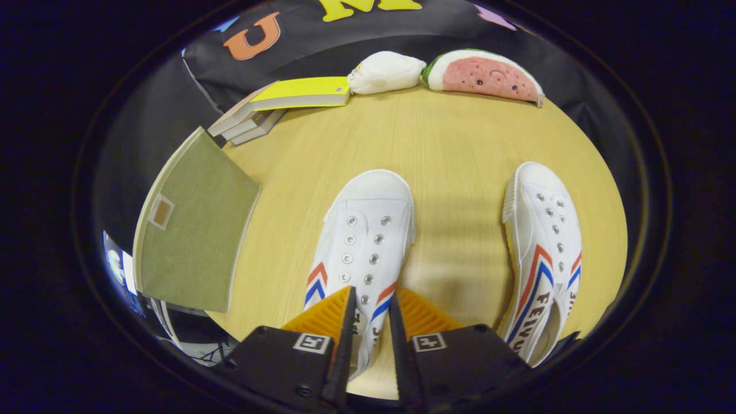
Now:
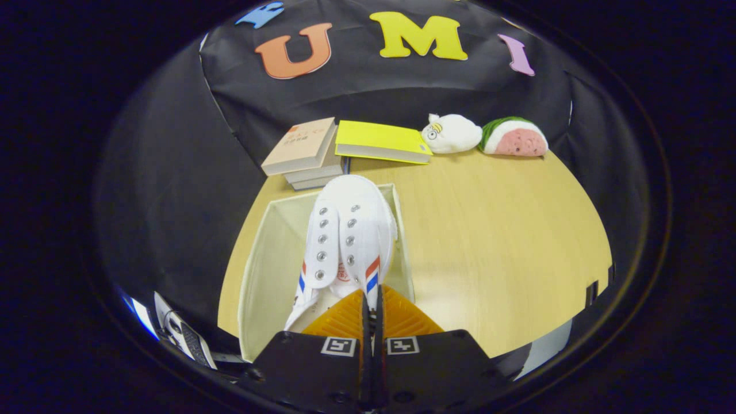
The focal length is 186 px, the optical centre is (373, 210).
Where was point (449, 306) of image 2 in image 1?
hidden
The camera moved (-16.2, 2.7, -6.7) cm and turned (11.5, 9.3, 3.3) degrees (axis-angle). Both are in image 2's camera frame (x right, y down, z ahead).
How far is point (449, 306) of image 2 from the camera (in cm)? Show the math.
Match in image 1: hidden, so can't triangulate
Estimated depth ≈ 18.2 cm
